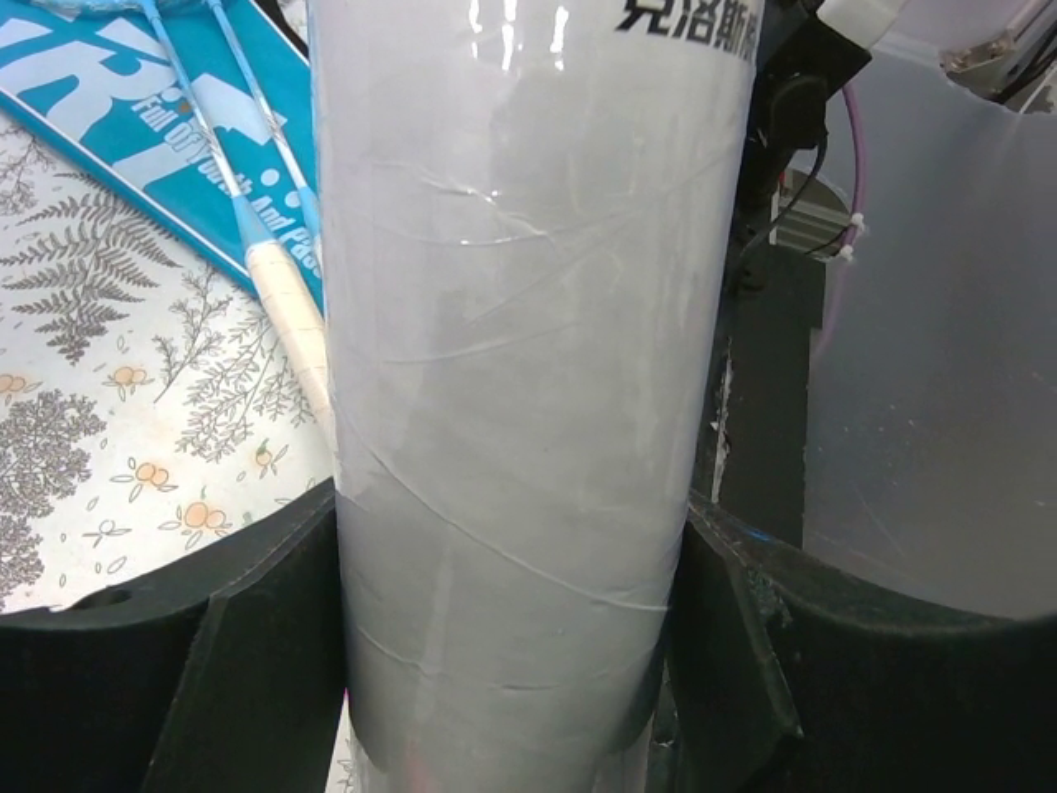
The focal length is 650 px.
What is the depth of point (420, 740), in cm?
9.9
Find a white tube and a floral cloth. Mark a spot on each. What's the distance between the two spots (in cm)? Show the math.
White tube: pixel (530, 161), depth ≈ 7.1 cm
Floral cloth: pixel (159, 428), depth ≈ 34.4 cm
Offset across the image ≈ 19.7 cm
Depth offset = 34.4 − 7.1 = 27.3 cm
Distance = √(offset across the image² + depth offset²) = √(19.7² + 27.3²) = 33.7 cm
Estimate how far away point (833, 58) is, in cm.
37.1
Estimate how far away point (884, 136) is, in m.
0.563
